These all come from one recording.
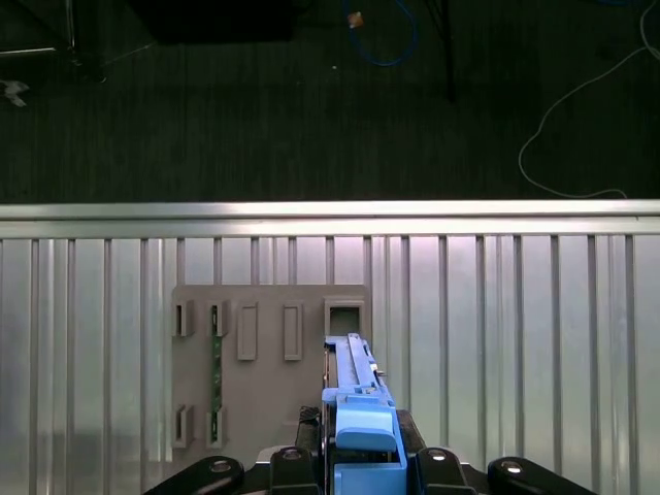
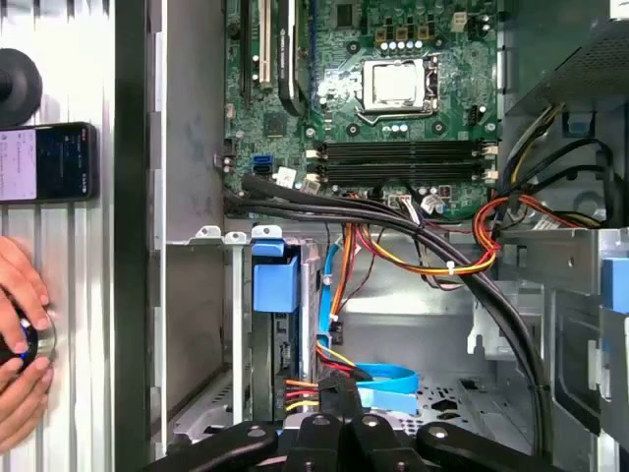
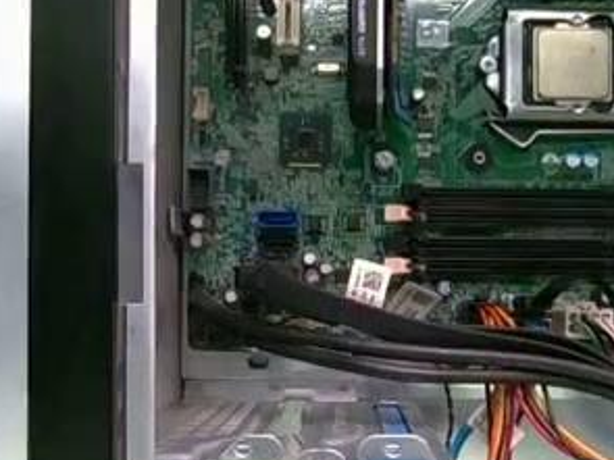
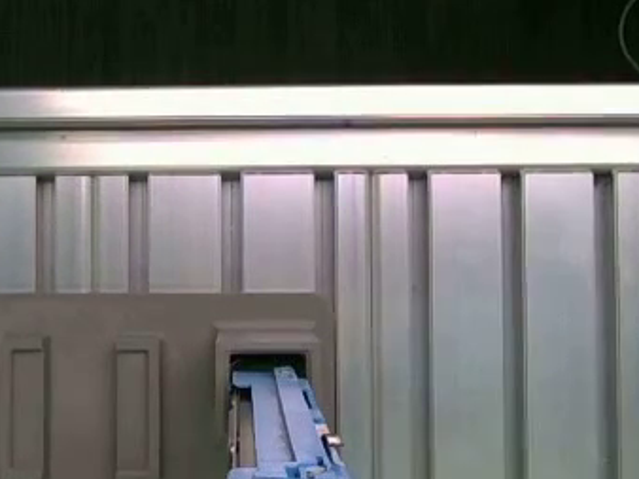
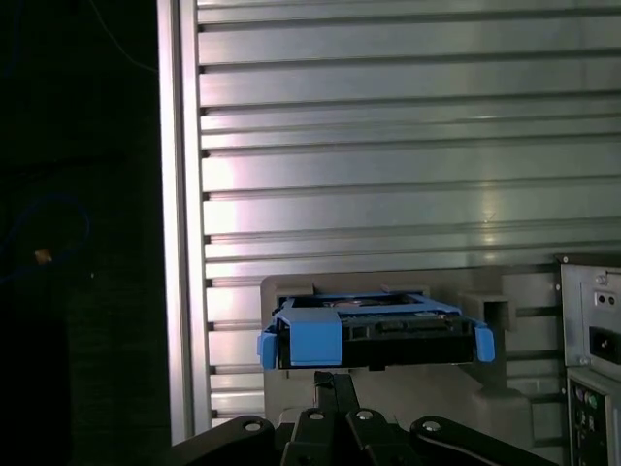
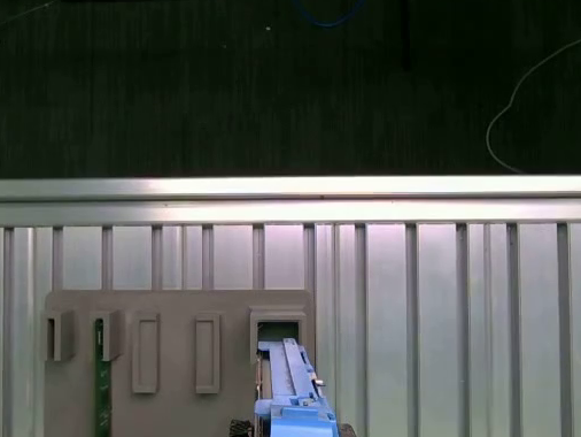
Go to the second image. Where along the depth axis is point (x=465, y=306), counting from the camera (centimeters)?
Approx. 35.3 cm.
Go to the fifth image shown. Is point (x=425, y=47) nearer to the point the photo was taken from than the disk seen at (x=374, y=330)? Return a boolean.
False
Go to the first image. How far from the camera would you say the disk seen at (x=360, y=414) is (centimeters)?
Approx. 12.6 cm.
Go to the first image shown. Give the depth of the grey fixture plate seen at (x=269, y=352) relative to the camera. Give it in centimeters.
Approx. 41.9 cm.
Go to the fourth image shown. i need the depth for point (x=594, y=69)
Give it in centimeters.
Approx. 115.9 cm.
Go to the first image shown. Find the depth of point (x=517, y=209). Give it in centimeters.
Approx. 42.9 cm.
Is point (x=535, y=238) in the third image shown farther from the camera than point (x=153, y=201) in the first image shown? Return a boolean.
False
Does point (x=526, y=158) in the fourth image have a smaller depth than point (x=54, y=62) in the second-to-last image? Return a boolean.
True
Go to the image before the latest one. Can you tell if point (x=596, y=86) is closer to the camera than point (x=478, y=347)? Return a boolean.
False
